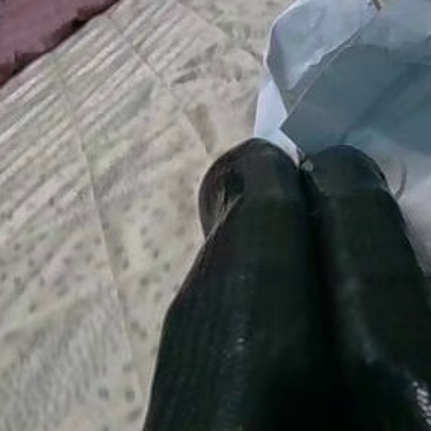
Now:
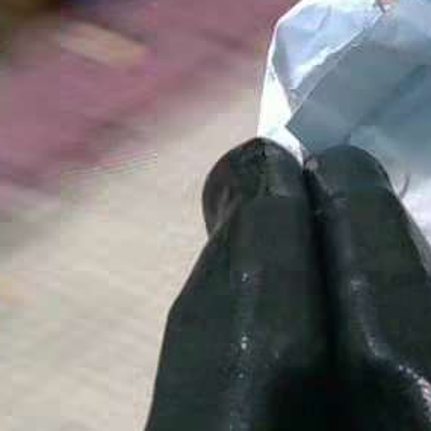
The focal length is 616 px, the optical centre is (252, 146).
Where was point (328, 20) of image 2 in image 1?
moved
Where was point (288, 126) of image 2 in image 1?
moved
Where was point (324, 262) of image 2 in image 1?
on the gripper
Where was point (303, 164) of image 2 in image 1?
moved
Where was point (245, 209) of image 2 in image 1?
on the gripper
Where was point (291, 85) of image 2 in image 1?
moved
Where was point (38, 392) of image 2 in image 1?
out of view
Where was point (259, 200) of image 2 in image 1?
on the gripper
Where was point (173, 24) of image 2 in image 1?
out of view
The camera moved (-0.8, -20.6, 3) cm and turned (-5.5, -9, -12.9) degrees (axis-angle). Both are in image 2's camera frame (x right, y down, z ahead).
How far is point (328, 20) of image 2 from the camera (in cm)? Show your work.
Match in image 1: it moved, so can't triangulate
Depth by eye ≈ 11.1 cm
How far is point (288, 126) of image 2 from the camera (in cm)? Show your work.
Match in image 1: it moved, so can't triangulate
Depth by eye ≈ 10.9 cm
